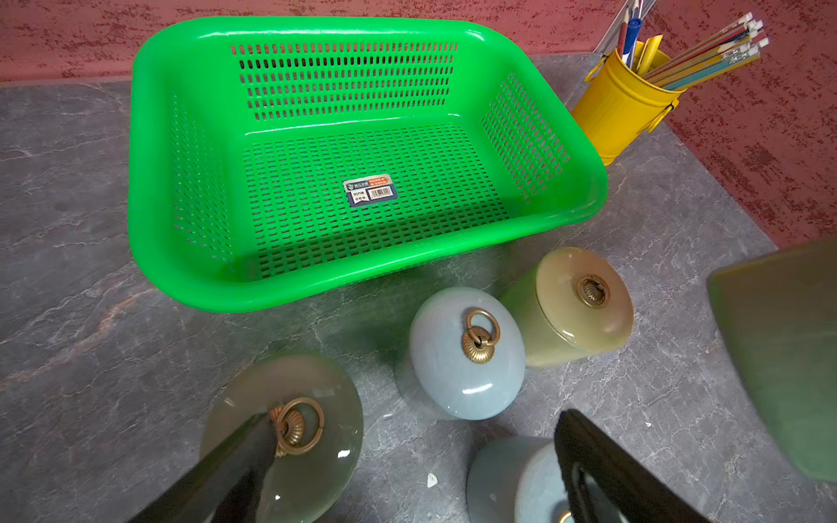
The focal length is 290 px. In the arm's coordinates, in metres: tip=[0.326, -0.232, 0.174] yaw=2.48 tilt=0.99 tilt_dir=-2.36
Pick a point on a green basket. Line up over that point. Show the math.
Green basket: pixel (277, 110)
Spot straight below the gripper: (374, 431)
Gap right in the picture ≈ -0.131 m
Gap up in the picture ≈ 0.293 m
Picture right, in the arm's axes = (cos(yaw), sin(yaw)) = (cos(2.48), sin(2.48)) = (-0.789, 0.614)
Picture up, in the arm's axes = (-sin(yaw), cos(yaw)) = (-0.614, -0.789)
Move = gap right * picture right + gap up * picture up = -0.131 * (-0.789, 0.614) + 0.293 * (-0.614, -0.789) = (-0.077, -0.312) m
Goal = tip + move = (0.326, -0.232) + (-0.077, -0.312) = (0.249, -0.544) m
Distance to move = sqrt((-0.077)^2 + (-0.312)^2) = 0.321 m
Lined up already (within 0.02 m)? 0.321 >= 0.02, so no
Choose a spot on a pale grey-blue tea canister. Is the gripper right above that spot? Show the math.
Pale grey-blue tea canister: pixel (460, 367)
Spot straight below the gripper: (374, 431)
Gap right in the picture ≈ 0.042 m
Gap up in the picture ≈ 0.031 m
Picture right, in the arm's axes = (cos(yaw), sin(yaw)) = (cos(2.48), sin(2.48)) = (-0.789, 0.614)
Picture up, in the arm's axes = (-sin(yaw), cos(yaw)) = (-0.614, -0.789)
Move = gap right * picture right + gap up * picture up = 0.042 * (-0.789, 0.614) + 0.031 * (-0.614, -0.789) = (-0.052, 0.001) m
Goal = tip + move = (0.326, -0.232) + (-0.052, 0.001) = (0.274, -0.231) m
Distance to move = sqrt((-0.052)^2 + 0.001^2) = 0.052 m
Lined up (within 0.02 m)? 0.052 >= 0.02, so no
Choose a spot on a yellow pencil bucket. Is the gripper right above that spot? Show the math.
Yellow pencil bucket: pixel (623, 106)
Spot straight below the gripper: (374, 431)
Gap right in the picture ≈ 0.277 m
Gap up in the picture ≈ 0.331 m
Picture right, in the arm's axes = (cos(yaw), sin(yaw)) = (cos(2.48), sin(2.48)) = (-0.789, 0.614)
Picture up, in the arm's axes = (-sin(yaw), cos(yaw)) = (-0.614, -0.789)
Move = gap right * picture right + gap up * picture up = 0.277 * (-0.789, 0.614) + 0.331 * (-0.614, -0.789) = (-0.422, -0.091) m
Goal = tip + move = (0.326, -0.232) + (-0.422, -0.091) = (-0.096, -0.323) m
Distance to move = sqrt((-0.422)^2 + (-0.091)^2) = 0.432 m
Lined up (within 0.02 m)? 0.432 >= 0.02, so no
